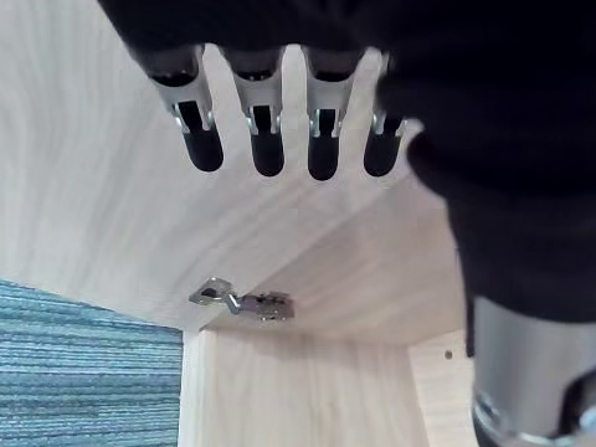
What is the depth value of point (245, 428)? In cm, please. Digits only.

41.2

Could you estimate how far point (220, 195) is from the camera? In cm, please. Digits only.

25.2

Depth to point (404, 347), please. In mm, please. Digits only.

606

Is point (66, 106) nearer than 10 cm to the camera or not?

No.

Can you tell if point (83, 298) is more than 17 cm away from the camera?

Yes.

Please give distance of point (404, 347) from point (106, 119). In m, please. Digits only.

0.549

